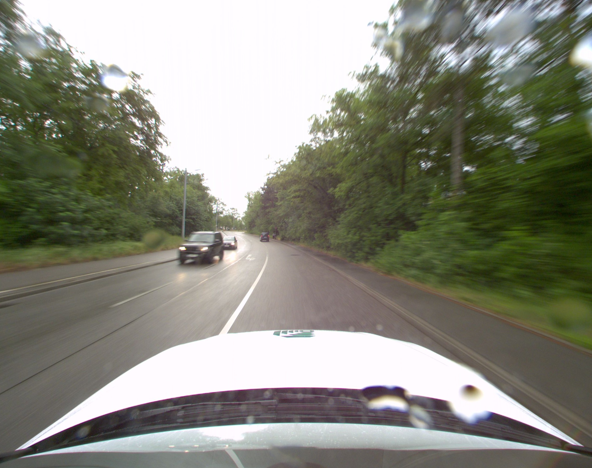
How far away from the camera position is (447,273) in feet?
22.6

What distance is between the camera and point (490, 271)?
21.1 ft

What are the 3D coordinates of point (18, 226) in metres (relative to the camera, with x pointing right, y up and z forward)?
(-12.41, 0.32, 10.92)

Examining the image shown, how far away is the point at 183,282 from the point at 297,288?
4.04m

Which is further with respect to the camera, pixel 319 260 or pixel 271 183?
pixel 271 183

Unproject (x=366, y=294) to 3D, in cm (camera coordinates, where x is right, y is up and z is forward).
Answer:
(184, -155, 659)

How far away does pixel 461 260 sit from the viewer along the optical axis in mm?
6390

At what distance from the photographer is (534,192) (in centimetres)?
724

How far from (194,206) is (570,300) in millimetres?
38731

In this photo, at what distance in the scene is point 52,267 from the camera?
1028cm

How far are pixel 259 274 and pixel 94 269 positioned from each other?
720cm

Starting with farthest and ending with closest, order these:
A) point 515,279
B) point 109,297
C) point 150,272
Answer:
point 150,272 → point 109,297 → point 515,279

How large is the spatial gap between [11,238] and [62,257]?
1.96m

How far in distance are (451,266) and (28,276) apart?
13547mm

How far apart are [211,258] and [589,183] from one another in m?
14.9

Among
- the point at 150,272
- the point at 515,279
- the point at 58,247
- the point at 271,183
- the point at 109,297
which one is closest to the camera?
the point at 515,279

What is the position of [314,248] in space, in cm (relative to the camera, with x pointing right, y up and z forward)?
(180, -145, 2516)

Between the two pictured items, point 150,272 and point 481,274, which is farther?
point 150,272

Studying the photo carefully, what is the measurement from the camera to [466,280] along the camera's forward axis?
6389mm

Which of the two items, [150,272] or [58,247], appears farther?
[58,247]

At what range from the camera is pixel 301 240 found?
108 ft

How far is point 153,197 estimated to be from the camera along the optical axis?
31.8 meters

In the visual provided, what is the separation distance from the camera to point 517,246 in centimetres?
580
